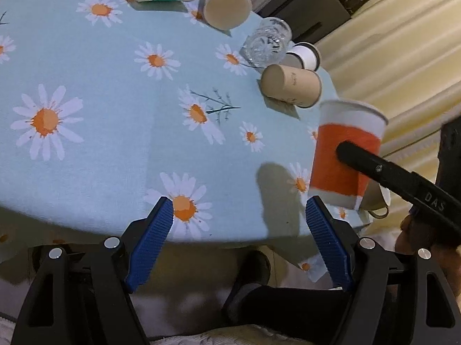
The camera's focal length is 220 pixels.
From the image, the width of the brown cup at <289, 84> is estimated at 5.5 cm.
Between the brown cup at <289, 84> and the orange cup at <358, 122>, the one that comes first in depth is the orange cup.
